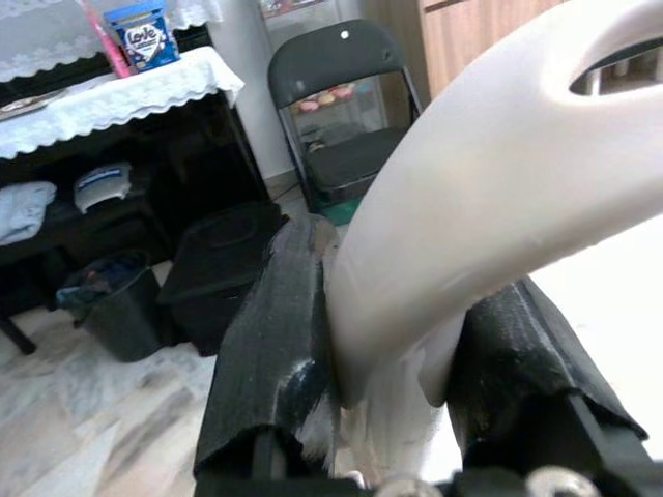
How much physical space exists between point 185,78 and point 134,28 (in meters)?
0.180

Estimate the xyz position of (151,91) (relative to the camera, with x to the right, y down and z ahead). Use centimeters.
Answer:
(-52.5, -44.5, 119.8)

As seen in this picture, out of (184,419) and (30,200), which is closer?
(184,419)

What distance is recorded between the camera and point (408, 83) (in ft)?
3.986

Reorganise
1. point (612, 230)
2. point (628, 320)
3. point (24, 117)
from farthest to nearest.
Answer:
point (24, 117) → point (628, 320) → point (612, 230)

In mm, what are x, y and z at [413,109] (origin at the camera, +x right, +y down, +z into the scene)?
(246, -402, 1228)

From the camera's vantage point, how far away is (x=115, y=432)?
105.4 cm

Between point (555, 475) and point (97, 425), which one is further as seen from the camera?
point (97, 425)

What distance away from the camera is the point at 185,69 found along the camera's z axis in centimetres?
119.5

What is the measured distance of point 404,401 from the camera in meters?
0.068

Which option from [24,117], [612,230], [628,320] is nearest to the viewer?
[612,230]

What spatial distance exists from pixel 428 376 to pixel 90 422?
4.295 ft

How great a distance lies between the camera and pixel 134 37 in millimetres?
1160

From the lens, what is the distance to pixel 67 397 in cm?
119.8

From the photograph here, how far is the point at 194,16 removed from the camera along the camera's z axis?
1307 millimetres

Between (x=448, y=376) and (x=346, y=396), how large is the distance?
0.017 meters

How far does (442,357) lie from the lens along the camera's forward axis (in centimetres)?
6.3

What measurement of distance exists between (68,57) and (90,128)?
30.8 centimetres

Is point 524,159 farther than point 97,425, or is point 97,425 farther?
point 97,425

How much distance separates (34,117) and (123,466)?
38.36 inches

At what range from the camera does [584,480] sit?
60 mm

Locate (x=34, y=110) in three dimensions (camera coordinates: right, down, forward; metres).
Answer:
(-0.842, -0.380, 1.164)

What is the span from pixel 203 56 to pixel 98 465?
3.697 ft
